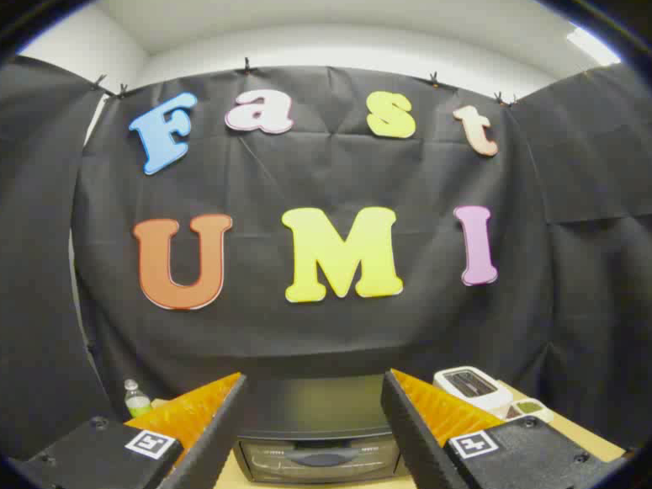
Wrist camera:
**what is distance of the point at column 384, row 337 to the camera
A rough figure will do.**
73 cm

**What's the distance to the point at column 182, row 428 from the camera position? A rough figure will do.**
7 cm

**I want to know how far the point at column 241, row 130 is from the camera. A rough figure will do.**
86 cm

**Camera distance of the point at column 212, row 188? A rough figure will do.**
79 cm

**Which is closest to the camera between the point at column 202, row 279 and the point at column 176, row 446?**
the point at column 176, row 446

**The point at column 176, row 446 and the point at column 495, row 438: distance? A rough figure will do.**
11 cm

